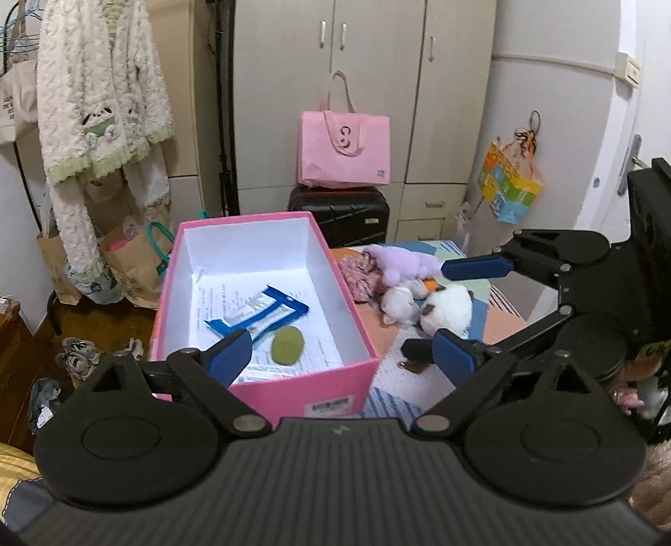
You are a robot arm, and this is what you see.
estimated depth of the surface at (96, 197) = 103 centimetres
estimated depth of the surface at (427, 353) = 18 centimetres
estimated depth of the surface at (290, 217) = 47 centimetres
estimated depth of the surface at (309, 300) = 47 centimetres
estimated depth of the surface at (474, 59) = 100 centimetres
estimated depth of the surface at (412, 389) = 35 centimetres
